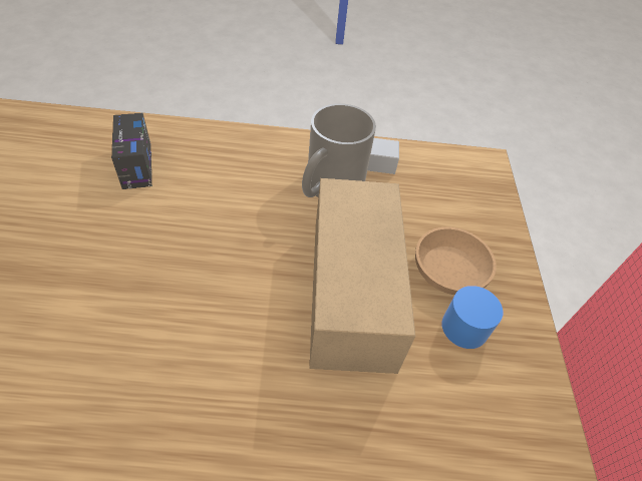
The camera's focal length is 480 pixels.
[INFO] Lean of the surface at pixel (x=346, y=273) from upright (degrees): 90
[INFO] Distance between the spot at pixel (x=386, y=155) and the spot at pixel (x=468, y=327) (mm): 249
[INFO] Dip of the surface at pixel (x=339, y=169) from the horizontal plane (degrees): 90
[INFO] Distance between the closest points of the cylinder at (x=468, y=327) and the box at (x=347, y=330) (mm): 49
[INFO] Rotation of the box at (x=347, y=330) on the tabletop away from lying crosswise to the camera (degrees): 88
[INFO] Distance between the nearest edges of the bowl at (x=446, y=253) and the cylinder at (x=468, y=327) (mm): 4
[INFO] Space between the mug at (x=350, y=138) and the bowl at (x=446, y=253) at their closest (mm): 100
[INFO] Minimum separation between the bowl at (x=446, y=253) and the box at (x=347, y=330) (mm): 24
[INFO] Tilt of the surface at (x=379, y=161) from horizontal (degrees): 89
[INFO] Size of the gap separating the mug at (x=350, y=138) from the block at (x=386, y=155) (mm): 10
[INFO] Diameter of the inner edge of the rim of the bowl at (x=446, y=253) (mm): 79
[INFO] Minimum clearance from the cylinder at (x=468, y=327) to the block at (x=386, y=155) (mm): 202
